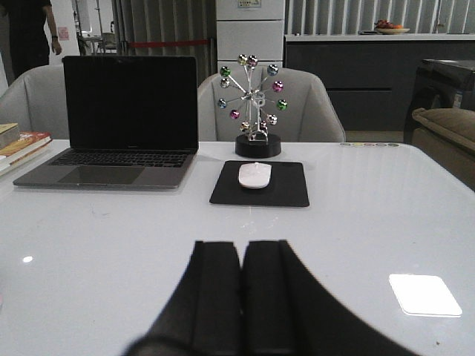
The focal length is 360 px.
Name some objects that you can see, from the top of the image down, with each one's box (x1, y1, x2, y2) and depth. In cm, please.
- colorful ball sculpture: [217, 54, 288, 142], 83.9 cm
- gray laptop: [13, 56, 198, 190], 83.1 cm
- gray chair: [0, 65, 69, 139], 119.9 cm
- gray chair: [198, 66, 345, 142], 101.0 cm
- brown cushion: [412, 108, 475, 154], 136.9 cm
- book: [0, 131, 52, 175], 79.3 cm
- black mouse pad: [210, 161, 309, 207], 65.0 cm
- white computer mouse: [238, 162, 272, 189], 65.1 cm
- white square paper: [389, 274, 462, 317], 39.1 cm

